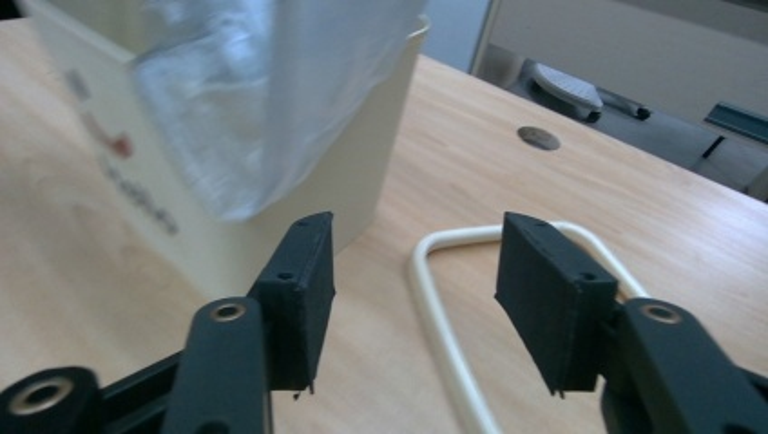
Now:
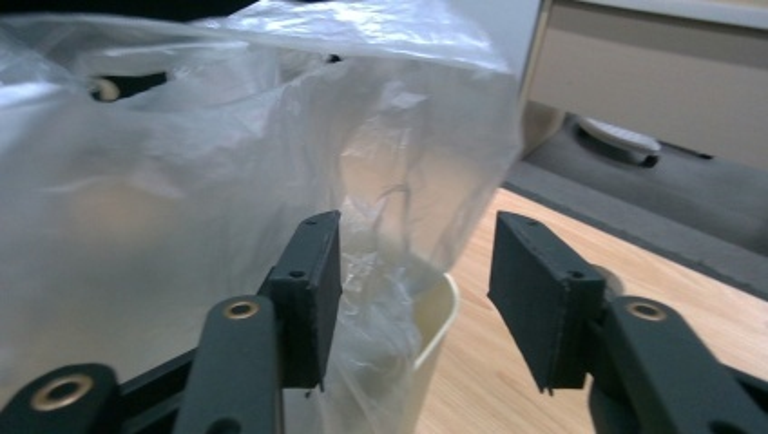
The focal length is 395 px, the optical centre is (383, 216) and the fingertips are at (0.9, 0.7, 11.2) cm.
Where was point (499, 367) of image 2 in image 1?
[452, 181]
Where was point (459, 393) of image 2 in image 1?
[415, 192]
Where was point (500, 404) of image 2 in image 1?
[452, 202]
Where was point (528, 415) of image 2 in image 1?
[473, 212]
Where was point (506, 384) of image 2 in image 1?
[457, 191]
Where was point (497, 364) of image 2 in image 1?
[450, 178]
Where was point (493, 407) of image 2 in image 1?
[445, 204]
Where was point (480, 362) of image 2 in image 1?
[435, 178]
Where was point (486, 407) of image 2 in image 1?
[439, 204]
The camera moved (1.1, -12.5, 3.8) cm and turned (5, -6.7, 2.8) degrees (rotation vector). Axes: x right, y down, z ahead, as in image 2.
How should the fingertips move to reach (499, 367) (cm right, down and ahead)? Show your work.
In image 1: (452, 181)
Lens distortion: small
Without the rotation = (452, 181) rotated by (-5, 6.7, -2.8) degrees = (499, 211)
Parallax in y = 211 − 367 = -156 px
Pixels from centre = 211 − 216 = -5 px
Depth = (focal length × move down − pixels from centre × move ahead) / parallax = (395 × (-12.5) − (-5) × 3.8) / (-156) = (-4937.5 − (-19)) / (-156) = -4918.5 / (-156) = 31.5 cm
Right of the camera ≈ 9.3 cm
Down from the camera ≈ 12.2 cm
Offset = (right, down, depth) − fingertips = (9.3, 12.2, 31.5) − (0.9, 0.7, 11.2) = (8.4, 11.5, 20.3) cm
Between the fingers? no
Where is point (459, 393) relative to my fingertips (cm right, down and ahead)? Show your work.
In image 1: (415, 192)
Lens distortion: small
Without the rotation = (415, 192) rotated by (-5, 6.7, -2.8) degrees = (462, 224)
Parallax in y = 224 − 393 = -169 px
Pixels from centre = 224 − 216 = 8 px
Depth = (focal length × move down − pixels from centre × move ahead) / parallax = (395 × (-12.5) − 8 × 3.8) / (-169) = (-4937.5 − 30.4) / (-169) = -4967.9 / (-169) = 29.4 cm
Right of the camera = (x − centre x) × depth / focal length = (459 − 383) × 29.4 / 395 = 5.7 cm
Down from the camera = (y − centre y) × depth / focal length = (393 − 216) × 29.4 / 395 = 13.2 cm
Offset = (right, down, depth) − fingertips = (5.7, 13.2, 29.4) − (0.9, 0.7, 11.2) = (4.8, 12.5, 18.2) cm
Between the fingers? no
